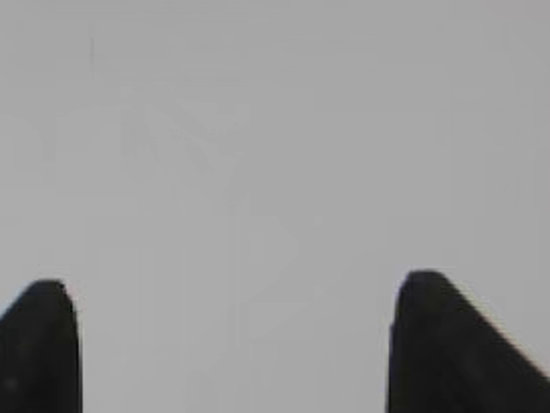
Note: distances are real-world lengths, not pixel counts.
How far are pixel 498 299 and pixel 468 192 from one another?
0.051 m

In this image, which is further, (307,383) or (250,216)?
(250,216)

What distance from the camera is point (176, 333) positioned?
36.9 centimetres

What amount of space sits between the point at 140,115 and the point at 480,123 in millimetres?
151

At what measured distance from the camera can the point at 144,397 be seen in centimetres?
35.5

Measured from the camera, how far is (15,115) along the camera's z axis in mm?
418

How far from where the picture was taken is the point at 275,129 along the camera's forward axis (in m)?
0.427

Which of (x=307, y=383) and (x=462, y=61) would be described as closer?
(x=307, y=383)

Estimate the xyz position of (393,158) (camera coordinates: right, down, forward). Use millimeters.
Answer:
(51, -21, 426)

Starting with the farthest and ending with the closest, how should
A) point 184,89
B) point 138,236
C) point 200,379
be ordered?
point 184,89, point 138,236, point 200,379

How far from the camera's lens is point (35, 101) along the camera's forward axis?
423 millimetres

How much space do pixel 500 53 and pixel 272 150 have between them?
0.126 meters

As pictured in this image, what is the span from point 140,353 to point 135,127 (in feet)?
0.343

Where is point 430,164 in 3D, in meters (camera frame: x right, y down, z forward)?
(0.067, -0.018, 0.426)

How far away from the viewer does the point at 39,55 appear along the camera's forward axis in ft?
1.436

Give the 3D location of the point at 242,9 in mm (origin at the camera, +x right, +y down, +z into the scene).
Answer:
(-15, -94, 466)

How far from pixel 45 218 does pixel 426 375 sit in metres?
0.305

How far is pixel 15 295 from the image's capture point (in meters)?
0.372

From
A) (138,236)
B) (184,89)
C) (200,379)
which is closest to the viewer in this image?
(200,379)

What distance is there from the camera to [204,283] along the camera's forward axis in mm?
382

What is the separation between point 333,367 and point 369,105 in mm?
129

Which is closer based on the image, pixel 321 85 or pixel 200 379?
pixel 200 379

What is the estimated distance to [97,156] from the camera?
41.1 centimetres
